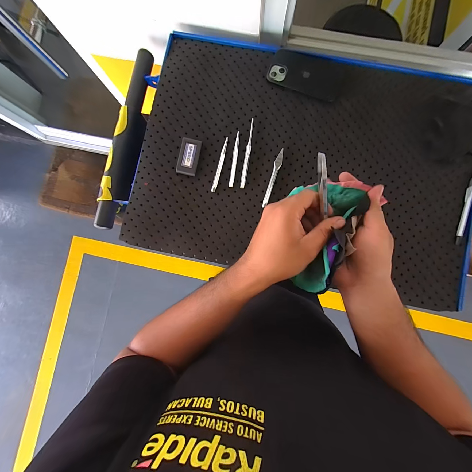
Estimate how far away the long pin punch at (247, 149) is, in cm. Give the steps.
Edge pixels: (253, 118), (241, 188)
Real span ≈ 14.9 cm
Span in the image = √((253 − 241)² + (188 − 118)²) = 71 px
Focal length ≈ 210 px
Depth = focal length × real span / span in the image = 210 × 14.9 / 71 = 44.1 cm
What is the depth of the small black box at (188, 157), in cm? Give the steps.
Edge pixels: (192, 139), (184, 175)
Real span ≈ 7.6 cm
Span in the image = √((192 − 184)² + (175 − 139)²) = 37 px
Depth = focal length × real span / span in the image = 210 × 7.6 / 37 = 43.1 cm
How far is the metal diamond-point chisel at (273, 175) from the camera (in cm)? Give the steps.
Edge pixels: (283, 147), (262, 208)
Real span ≈ 13.0 cm
Span in the image = √((283 − 262)² + (208 − 147)²) = 65 px
Depth = focal length × real span / span in the image = 210 × 13.0 / 65 = 42.0 cm
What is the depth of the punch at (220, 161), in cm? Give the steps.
Edge pixels: (227, 137), (212, 192)
Real span ≈ 11.9 cm
Span in the image = √((227 − 212)² + (192 − 137)²) = 57 px
Depth = focal length × real span / span in the image = 210 × 11.9 / 57 = 43.8 cm
